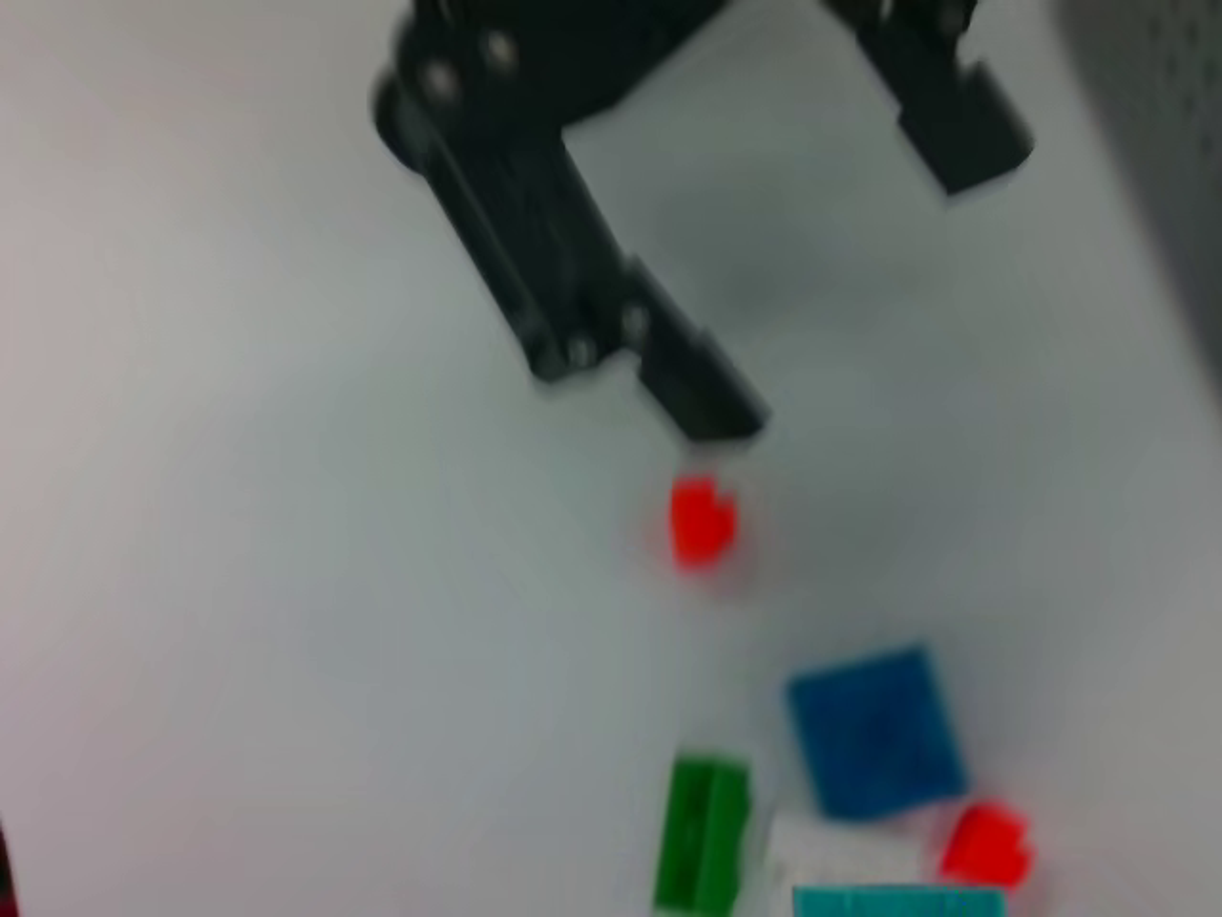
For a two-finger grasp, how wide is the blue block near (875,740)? Around 3.2 centimetres
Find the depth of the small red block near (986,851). Around 24.4 centimetres
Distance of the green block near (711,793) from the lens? Around 25.1 centimetres
